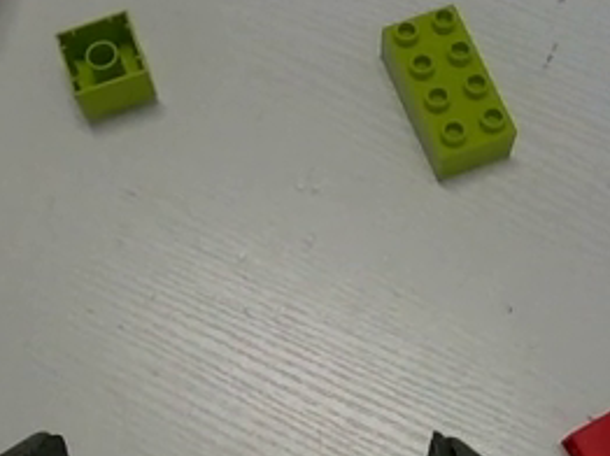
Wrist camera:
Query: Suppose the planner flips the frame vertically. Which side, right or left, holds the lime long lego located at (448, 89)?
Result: right
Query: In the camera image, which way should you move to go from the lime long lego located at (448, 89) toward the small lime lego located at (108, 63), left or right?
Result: left
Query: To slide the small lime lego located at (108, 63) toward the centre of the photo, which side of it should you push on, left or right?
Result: left
